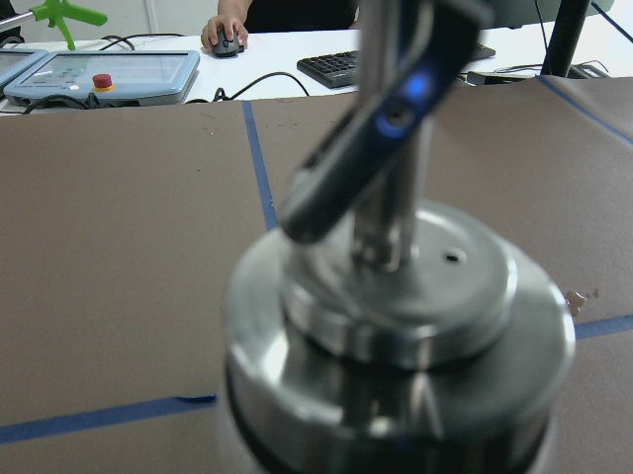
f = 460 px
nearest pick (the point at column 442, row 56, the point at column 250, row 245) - the point at column 442, row 56
